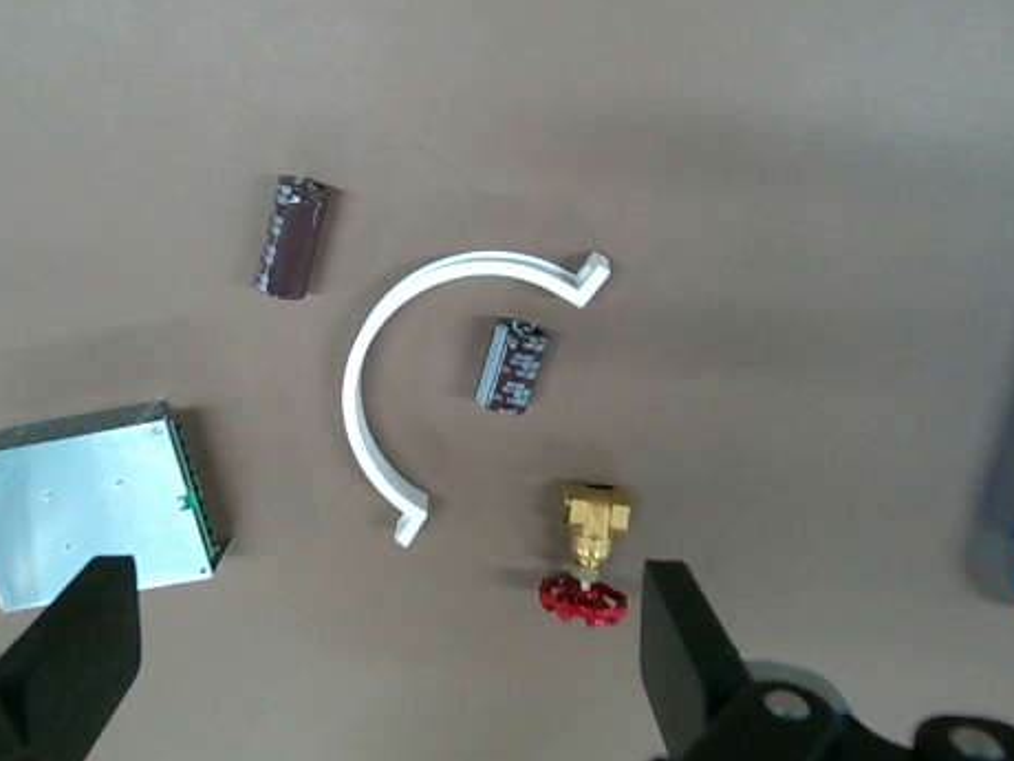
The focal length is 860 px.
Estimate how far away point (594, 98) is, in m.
0.450
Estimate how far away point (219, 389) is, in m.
0.496
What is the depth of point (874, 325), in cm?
47.7
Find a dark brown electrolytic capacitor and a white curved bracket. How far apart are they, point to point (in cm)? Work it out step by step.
Dark brown electrolytic capacitor: pixel (300, 197), depth ≈ 44.0 cm
White curved bracket: pixel (547, 274), depth ≈ 45.1 cm
Offset in the image plane ≈ 13.4 cm
Depth offset = 45.1 - 44.0 = 1.1 cm
Distance = √(offset in the image plane² + depth offset²) = √(13.4² + 1.1²) = 13.4 cm
